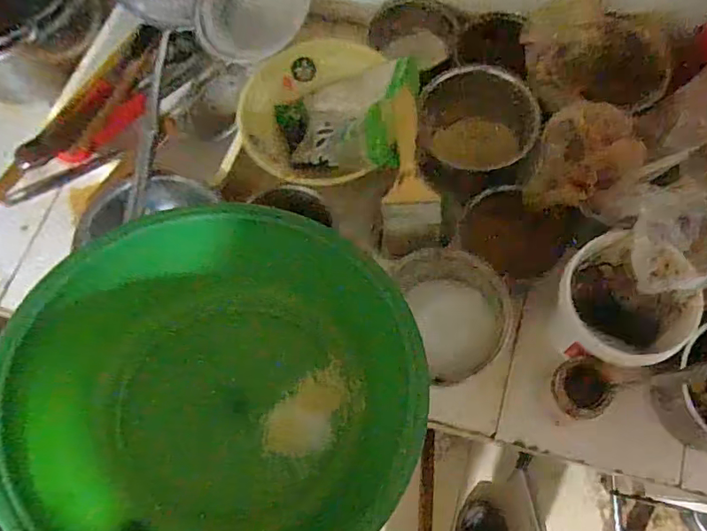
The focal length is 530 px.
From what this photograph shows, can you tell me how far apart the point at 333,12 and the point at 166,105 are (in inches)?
9.40

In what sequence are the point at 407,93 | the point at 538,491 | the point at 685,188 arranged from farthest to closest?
the point at 538,491 → the point at 407,93 → the point at 685,188

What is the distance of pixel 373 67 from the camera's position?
694mm

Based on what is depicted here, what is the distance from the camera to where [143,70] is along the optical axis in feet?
2.352

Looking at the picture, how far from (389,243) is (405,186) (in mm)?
65

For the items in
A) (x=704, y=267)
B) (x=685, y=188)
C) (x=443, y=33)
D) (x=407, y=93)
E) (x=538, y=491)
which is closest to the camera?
(x=704, y=267)

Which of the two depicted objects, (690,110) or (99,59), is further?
(99,59)

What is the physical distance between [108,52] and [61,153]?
0.140 metres

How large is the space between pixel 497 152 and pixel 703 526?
3.157ft

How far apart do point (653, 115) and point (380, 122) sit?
28.9cm

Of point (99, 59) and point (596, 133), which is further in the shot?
point (99, 59)

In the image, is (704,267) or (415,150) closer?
(704,267)

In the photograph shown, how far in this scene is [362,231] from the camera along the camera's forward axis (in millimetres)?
598

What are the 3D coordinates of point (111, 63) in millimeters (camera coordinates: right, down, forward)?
(-284, -241, 707)

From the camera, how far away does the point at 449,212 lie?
0.594 meters

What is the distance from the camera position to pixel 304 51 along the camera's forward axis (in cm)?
68.4

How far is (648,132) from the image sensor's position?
0.531 metres

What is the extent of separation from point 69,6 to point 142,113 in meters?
0.168

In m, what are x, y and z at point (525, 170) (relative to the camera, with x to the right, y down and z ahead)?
(0.192, -0.105, 0.571)

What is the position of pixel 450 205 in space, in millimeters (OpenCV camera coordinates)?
(112, -68, 594)

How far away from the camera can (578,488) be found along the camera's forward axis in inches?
42.69

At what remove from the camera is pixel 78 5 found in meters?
0.744

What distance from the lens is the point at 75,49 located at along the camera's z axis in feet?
2.313
